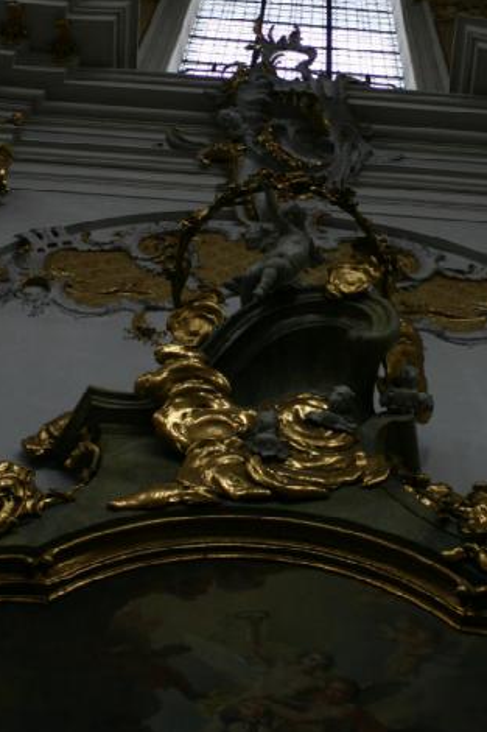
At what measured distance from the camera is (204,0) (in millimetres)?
13835

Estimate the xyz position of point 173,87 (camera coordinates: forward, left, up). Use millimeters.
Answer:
(10351, 596, 2357)

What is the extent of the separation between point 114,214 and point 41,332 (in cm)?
162

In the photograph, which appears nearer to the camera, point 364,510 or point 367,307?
point 364,510

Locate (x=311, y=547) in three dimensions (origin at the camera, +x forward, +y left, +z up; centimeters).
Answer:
(502, -27, -72)

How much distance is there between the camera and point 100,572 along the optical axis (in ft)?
16.2

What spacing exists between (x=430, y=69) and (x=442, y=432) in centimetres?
606

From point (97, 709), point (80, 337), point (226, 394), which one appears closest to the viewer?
point (97, 709)

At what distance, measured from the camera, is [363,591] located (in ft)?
16.2

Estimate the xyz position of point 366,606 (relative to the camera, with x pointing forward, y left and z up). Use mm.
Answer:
(4874, -477, -929)

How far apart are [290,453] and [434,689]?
46.9 inches

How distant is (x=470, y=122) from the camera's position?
1032 cm

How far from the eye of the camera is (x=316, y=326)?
6016 mm

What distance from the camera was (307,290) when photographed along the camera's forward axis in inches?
242

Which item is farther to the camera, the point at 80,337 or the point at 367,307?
the point at 80,337

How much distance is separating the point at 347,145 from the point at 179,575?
17.8ft

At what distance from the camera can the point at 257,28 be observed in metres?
10.8

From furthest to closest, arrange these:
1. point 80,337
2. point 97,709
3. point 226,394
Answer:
1. point 80,337
2. point 226,394
3. point 97,709

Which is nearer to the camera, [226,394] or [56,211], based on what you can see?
[226,394]

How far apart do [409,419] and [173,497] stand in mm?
1240

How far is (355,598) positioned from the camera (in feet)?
16.1

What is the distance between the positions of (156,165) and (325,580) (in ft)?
17.6

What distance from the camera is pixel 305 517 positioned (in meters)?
5.05
